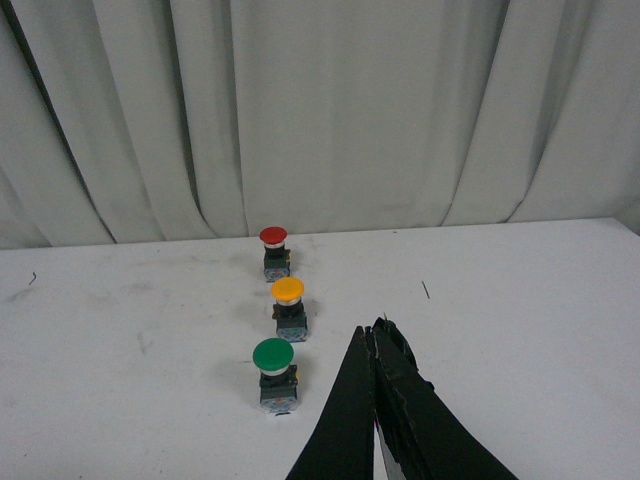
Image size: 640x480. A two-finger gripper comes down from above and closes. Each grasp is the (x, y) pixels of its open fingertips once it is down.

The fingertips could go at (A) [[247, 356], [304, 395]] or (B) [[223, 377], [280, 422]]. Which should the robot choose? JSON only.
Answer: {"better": "A", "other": "slips"}

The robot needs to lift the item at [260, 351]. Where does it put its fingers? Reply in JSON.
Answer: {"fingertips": [[245, 376], [306, 370]]}

